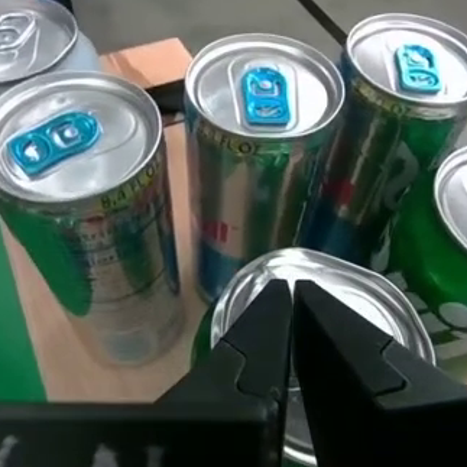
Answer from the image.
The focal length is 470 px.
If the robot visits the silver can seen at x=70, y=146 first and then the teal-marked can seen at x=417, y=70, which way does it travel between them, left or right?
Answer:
right
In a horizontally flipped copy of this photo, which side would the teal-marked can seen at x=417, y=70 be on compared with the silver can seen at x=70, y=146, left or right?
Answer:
left
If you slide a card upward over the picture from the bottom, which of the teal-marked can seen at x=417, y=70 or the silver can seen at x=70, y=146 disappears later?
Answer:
the teal-marked can
